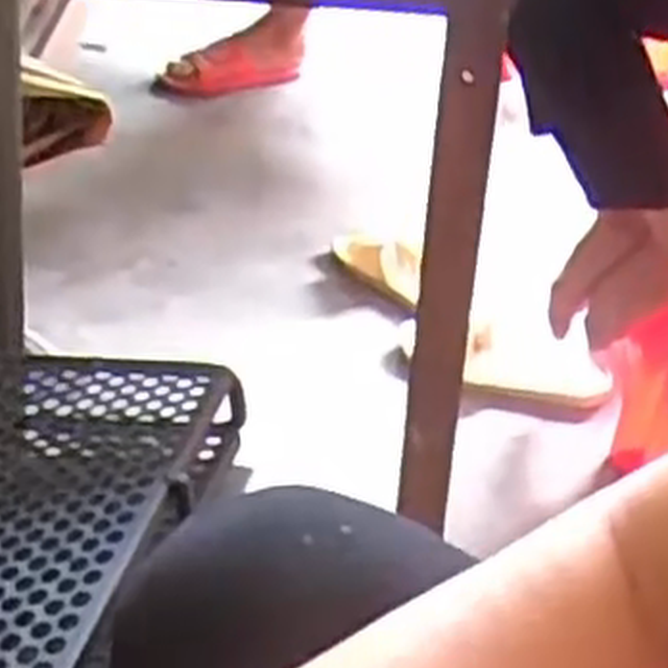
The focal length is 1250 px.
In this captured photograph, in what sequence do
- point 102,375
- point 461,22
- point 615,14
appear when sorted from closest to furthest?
point 102,375, point 461,22, point 615,14

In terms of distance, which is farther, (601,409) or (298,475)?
(298,475)

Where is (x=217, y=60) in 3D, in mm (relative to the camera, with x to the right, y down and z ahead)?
(-189, -444, 2018)

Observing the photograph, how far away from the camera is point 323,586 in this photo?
42.7cm

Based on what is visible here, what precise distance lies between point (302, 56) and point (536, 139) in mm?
854

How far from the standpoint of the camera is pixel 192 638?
439 mm

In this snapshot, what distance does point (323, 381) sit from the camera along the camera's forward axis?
1.419m

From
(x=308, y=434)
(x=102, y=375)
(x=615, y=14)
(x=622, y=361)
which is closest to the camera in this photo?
(x=102, y=375)

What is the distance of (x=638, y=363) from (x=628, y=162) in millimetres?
220

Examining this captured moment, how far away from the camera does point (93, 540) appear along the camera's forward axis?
527 millimetres

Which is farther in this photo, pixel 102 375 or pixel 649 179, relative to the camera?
pixel 649 179

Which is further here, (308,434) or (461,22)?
(308,434)

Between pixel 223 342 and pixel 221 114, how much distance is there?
671mm

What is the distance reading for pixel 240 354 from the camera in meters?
1.447

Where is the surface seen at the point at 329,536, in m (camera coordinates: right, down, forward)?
(-0.001, 0.067, 0.423)

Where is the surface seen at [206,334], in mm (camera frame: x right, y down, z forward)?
(-143, 0, 1429)

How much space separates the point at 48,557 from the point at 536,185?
2.843 feet

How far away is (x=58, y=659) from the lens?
1.555 feet

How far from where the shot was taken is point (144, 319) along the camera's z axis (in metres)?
1.419

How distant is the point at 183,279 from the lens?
1480 millimetres

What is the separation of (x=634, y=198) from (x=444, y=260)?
567 millimetres

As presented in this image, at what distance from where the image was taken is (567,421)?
1301mm

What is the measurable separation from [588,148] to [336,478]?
0.465 meters
